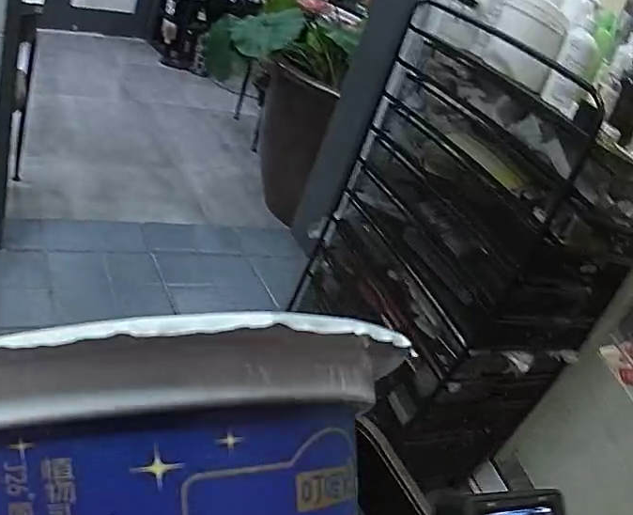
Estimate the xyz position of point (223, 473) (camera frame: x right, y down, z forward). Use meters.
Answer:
(-0.010, 0.026, 0.065)

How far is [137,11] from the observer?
3.979m

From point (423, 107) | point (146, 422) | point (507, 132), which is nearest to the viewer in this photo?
point (146, 422)

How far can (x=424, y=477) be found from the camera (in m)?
1.151

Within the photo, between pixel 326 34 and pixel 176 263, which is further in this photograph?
pixel 326 34

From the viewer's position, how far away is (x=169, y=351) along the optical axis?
0.065 meters

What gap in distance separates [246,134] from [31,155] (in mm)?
1226

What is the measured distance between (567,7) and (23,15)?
105.6cm

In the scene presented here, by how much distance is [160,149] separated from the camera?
2.495m

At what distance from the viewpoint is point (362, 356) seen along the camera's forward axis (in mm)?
87

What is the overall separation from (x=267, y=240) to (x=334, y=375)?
1.776m

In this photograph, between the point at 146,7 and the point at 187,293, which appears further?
the point at 146,7

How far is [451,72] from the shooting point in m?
0.964

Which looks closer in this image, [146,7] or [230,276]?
[230,276]

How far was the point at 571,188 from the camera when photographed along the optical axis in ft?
2.444

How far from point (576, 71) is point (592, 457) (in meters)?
0.761

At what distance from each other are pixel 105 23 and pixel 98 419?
4.525m

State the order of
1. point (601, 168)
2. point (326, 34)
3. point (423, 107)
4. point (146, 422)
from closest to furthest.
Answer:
point (146, 422) < point (601, 168) < point (423, 107) < point (326, 34)

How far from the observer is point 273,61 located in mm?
2006

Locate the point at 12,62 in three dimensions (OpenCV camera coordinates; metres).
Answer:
(-0.616, -0.440, 1.065)

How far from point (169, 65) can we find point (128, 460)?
405.6cm

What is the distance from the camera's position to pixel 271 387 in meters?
0.071

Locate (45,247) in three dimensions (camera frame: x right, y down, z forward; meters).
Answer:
(-0.702, -0.036, 1.394)
